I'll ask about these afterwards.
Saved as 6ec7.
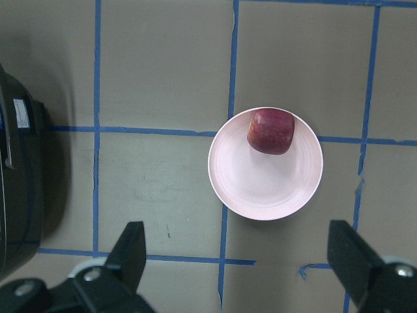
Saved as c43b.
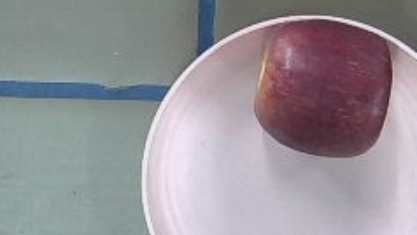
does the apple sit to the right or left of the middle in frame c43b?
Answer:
right
